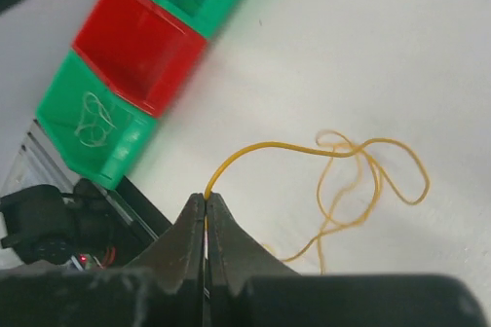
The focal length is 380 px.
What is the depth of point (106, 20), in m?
0.552
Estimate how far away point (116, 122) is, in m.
0.581
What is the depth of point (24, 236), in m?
0.421
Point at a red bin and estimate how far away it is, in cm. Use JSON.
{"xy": [137, 48], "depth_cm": 59.3}
